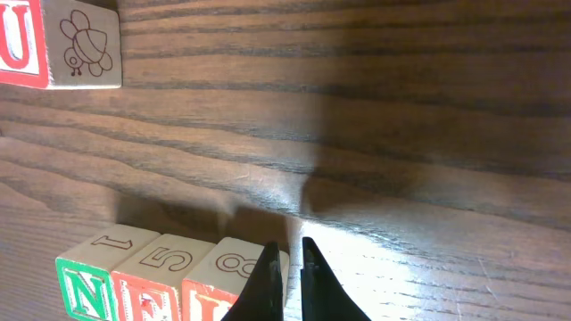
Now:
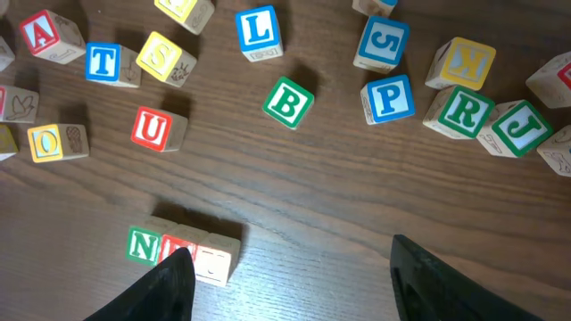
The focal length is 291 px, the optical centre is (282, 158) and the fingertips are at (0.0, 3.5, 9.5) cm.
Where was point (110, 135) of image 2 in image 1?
[12, 91]
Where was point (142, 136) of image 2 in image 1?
[5, 64]
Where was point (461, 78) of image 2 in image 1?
out of view
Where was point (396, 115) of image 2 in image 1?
out of view
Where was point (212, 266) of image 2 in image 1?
out of view
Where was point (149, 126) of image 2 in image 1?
[6, 32]
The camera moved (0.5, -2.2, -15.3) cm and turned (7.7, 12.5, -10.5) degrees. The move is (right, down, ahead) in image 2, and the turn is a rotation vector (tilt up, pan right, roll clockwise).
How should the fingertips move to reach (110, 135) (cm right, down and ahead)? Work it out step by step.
In image 1: (12, 91)
Lens distortion: small
With the camera's turn undone = (12, 91) rotated by (-7.7, -12.5, 10.5) degrees = (-103, 53)
Shift in x = -103 - 110 = -213 px
Pixels from centre = -103 - 282 = -385 px
Depth = (focal length * move right - pixels from centre * move ahead) / shift = (291 * 0.5 - (-385) * (-15.3)) / (-213) = (145.5 - 5890.5) / (-213) = -5745 / (-213) = 27.0 cm
Right of the camera ≈ -16.2 cm
Down from the camera ≈ -2.1 cm
From the fingertips = (right, down, depth) - fingertips = (-16.2, -2.1, 27.0) - (0.0, 3.5, 9.5) = (-16.2, -5.6, 17.5) cm
Would closing now pinch that exact spot? no
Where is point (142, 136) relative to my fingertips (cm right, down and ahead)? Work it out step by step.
In image 1: (5, 64)
Lens distortion: small
With the camera's turn undone = (5, 64) rotated by (-7.7, -12.5, 10.5) degrees = (-102, 21)
Shift in x = -102 - 142 = -244 px
Pixels from centre = -102 - 282 = -384 px
Depth = (focal length * move right - pixels from centre * move ahead) / shift = (291 * 0.5 - (-384) * (-15.3)) / (-244) = (145.5 - 5875.2) / (-244) = -5729.7 / (-244) = 23.5 cm
Right of the camera = (x - centre x) * depth / focal length = (142 - 282) * 23.5 / 291 = -11.3 cm
Down from the camera = (y - centre y) * depth / focal length = (136 - 158) * 23.5 / 291 = -1.8 cm
From the fingertips = (right, down, depth) - fingertips = (-11.3, -1.8, 23.5) - (0.0, 3.5, 9.5) = (-11.3, -5.3, 14.0) cm
Would closing now pinch that exact spot? no
